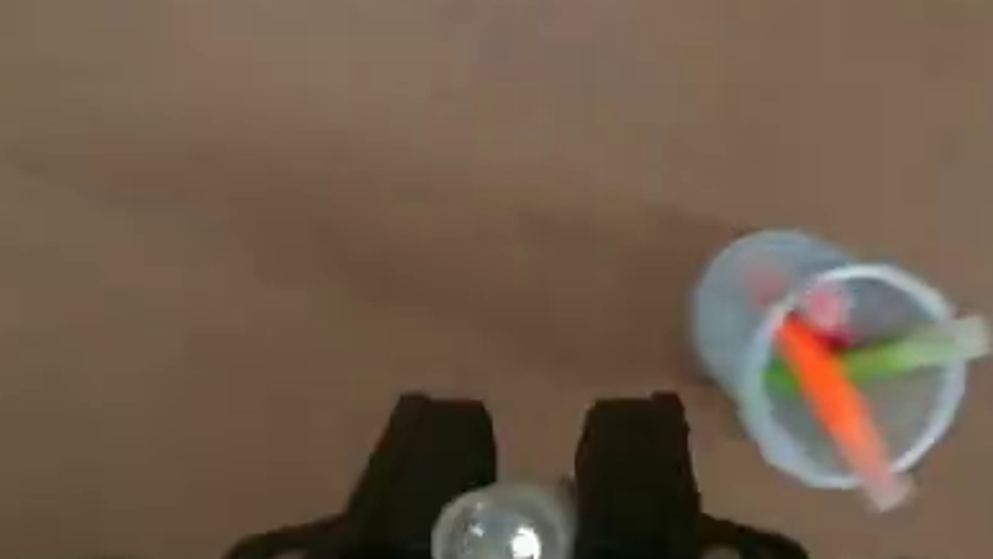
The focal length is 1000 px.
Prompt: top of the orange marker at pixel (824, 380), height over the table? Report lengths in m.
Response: Approximately 0.095 meters.

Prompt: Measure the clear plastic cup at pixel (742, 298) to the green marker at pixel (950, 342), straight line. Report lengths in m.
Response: Approximately 0.086 meters.

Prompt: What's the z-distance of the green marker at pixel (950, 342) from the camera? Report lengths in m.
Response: Approximately 0.373 meters.

